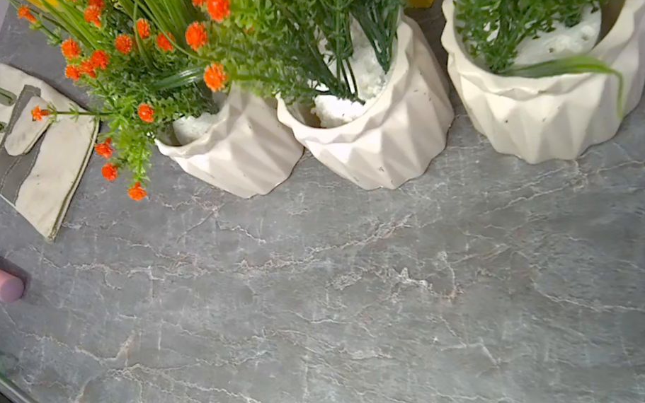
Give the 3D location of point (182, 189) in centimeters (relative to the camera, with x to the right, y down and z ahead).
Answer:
(-11.9, -0.9, 40.3)

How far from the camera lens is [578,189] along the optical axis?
263 mm

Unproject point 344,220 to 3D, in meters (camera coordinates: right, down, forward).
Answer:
(0.015, 0.013, 0.324)

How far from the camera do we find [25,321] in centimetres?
46.0

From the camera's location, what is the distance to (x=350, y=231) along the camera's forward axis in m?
0.319

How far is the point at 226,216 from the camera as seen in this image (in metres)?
0.373

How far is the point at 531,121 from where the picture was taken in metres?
0.227

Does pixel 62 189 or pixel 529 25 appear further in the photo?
pixel 62 189

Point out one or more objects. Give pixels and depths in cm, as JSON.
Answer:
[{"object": "white flower pot", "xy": [369, 120], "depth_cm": 24.3}]

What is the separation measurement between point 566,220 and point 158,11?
232 millimetres

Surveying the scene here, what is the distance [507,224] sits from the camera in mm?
274

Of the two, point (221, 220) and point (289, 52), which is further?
point (221, 220)

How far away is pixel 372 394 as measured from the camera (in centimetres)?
28.3

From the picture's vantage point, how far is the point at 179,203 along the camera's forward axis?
400 millimetres

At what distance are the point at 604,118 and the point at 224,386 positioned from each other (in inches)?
10.94

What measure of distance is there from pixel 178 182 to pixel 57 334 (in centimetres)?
18.3

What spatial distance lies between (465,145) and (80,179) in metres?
0.374
